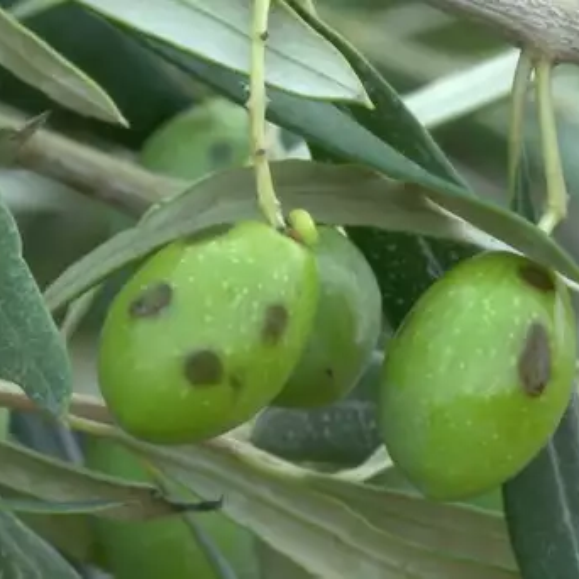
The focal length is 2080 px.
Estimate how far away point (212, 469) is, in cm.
21.2
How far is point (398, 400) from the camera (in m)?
0.17
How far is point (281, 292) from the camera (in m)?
0.16
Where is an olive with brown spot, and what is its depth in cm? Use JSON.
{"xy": [478, 376], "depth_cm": 16.8}
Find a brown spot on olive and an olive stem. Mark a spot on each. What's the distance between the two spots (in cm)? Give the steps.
Brown spot on olive: pixel (534, 359), depth ≈ 17.0 cm
Olive stem: pixel (549, 149), depth ≈ 18.3 cm
Gap in the image plane ≈ 1.8 cm
Depth gap = 18.3 - 17.0 = 1.3 cm
Straight-line distance = √(gap in the image plane² + depth gap²) = √(1.8² + 1.3²) = 2.2 cm
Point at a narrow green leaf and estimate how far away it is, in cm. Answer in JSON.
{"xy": [320, 202], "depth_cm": 18.4}
